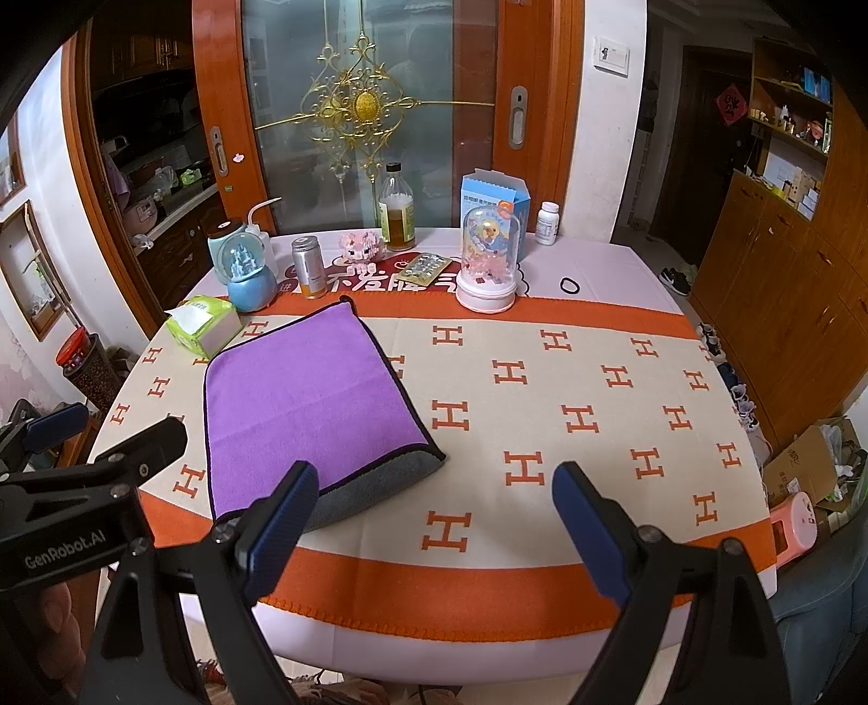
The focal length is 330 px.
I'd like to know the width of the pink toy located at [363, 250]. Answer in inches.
3.1 inches.

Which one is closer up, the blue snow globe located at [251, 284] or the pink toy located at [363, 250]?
The blue snow globe.

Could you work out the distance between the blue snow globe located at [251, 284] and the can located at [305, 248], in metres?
0.126 metres.

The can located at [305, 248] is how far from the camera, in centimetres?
52.2 centimetres.

